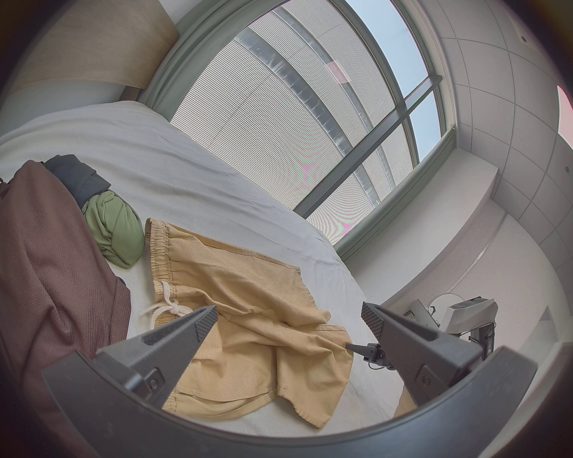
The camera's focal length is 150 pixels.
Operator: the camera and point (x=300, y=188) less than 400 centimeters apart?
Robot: yes
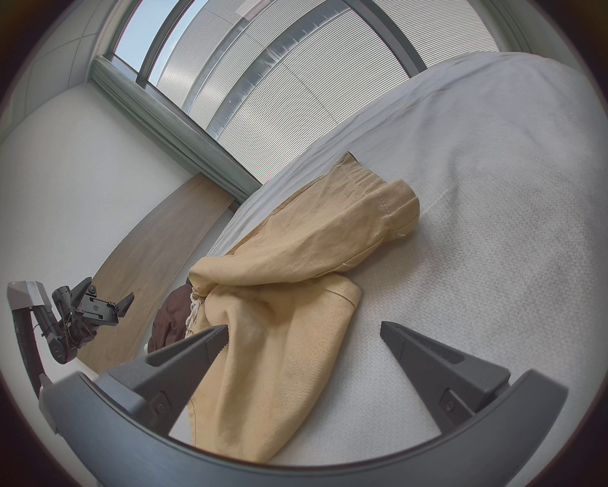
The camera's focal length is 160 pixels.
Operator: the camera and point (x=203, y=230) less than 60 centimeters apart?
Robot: no
